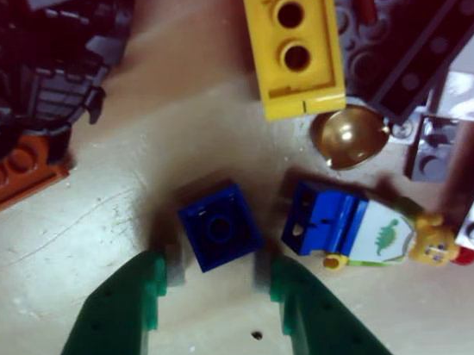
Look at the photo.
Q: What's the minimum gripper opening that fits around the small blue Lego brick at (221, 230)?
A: 2.7 cm
